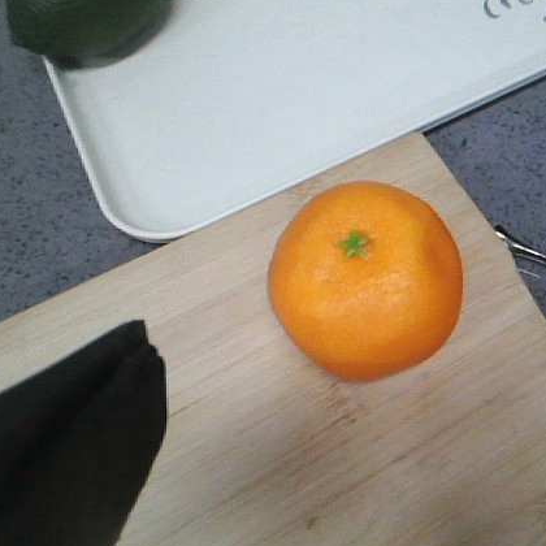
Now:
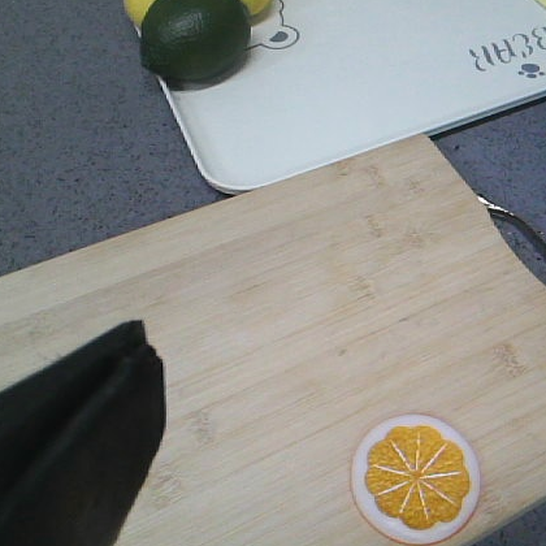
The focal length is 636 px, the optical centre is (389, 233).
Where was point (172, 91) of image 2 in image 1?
[64, 74]
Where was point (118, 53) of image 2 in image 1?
out of view
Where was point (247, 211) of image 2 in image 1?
[169, 277]
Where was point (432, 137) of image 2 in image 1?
[429, 132]
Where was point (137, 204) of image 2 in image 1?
[18, 261]
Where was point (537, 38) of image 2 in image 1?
out of view
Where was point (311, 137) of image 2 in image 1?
[260, 139]
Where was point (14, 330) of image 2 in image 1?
out of view
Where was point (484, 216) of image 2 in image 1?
[508, 268]
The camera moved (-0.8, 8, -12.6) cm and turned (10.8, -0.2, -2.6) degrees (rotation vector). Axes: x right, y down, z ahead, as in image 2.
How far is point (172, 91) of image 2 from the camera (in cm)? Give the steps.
Same point in image 1: (64, 74)
Lens distortion: small
Without the rotation = (64, 74) rotated by (-10.8, 0.2, 2.6) degrees = (81, 183)
Disparity in y = 183 - 91 = 92 px
Pixels from centre = 183 - 233 = -50 px
Depth = (focal length * move down - pixels from centre * move ahead) / disparity = (636 * 8 - (-50) * (-12.6)) / 92 = (5088 - 630) / 92 = 4458 / 92 = 48.5 cm
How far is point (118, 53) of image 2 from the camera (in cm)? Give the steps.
Same point in image 1: out of view, so can't triangulate
Depth by eye ≈ 52.7 cm
